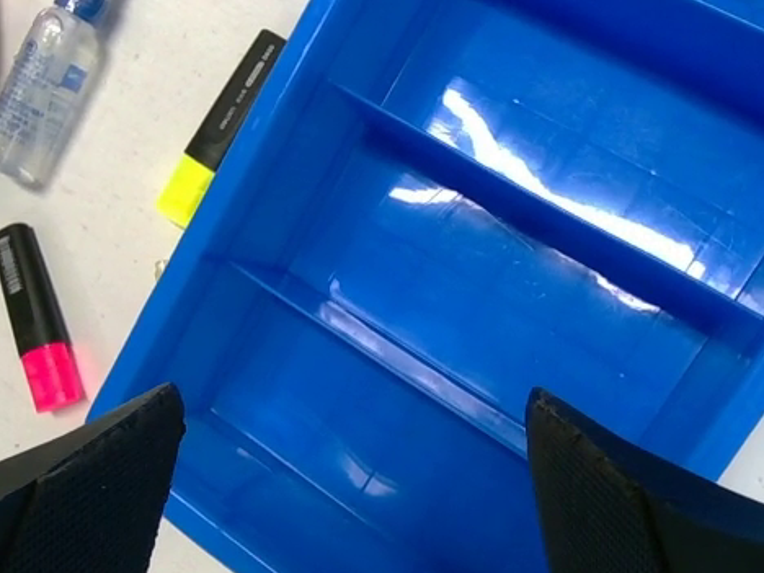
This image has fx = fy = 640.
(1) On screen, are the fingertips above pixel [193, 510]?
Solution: Yes.
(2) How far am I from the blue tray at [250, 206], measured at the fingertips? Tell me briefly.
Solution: Looks like 5.1 inches.
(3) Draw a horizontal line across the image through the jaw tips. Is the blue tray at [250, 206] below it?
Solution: No.
